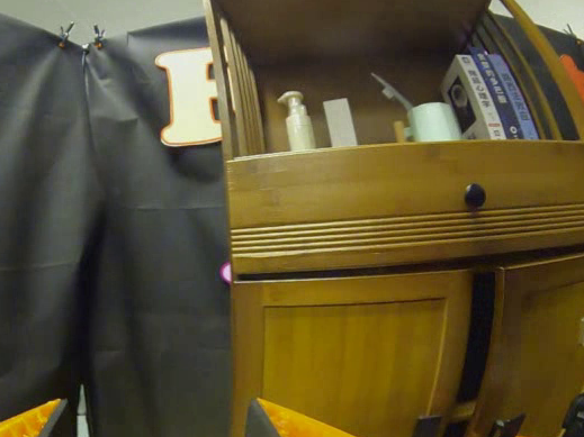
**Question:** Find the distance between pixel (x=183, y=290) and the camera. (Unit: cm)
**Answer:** 75 centimetres

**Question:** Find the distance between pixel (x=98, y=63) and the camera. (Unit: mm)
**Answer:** 842 millimetres

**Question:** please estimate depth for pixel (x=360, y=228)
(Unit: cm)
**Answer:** 38 centimetres

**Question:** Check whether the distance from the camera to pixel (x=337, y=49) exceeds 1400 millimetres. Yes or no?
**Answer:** No

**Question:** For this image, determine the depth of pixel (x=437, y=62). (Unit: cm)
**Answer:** 75 centimetres

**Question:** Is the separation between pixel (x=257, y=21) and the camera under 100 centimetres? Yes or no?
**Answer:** Yes

